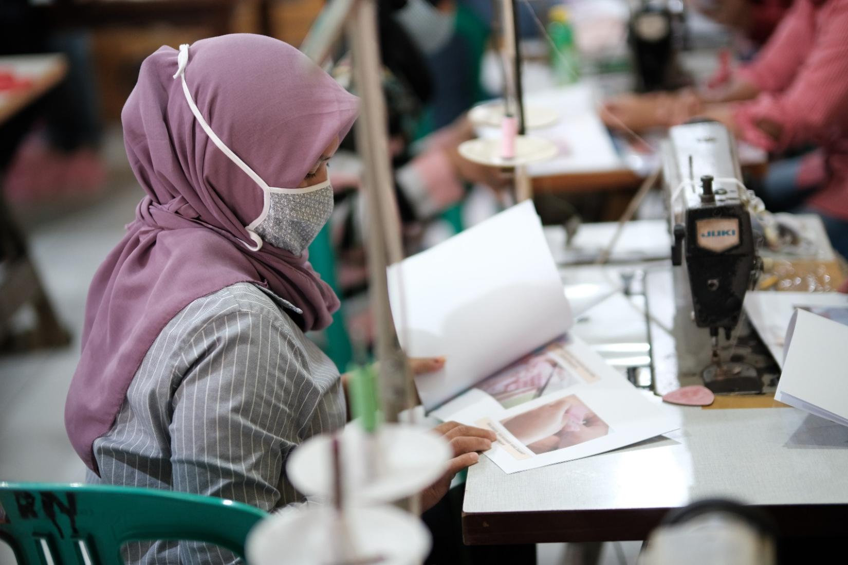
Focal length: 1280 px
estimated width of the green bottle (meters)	0.05
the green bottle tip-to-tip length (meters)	0.17
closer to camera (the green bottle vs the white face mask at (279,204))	white face mask
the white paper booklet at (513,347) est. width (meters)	0.21
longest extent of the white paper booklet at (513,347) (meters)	0.32
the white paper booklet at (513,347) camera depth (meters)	1.55
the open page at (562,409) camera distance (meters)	1.46
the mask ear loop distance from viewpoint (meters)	1.41
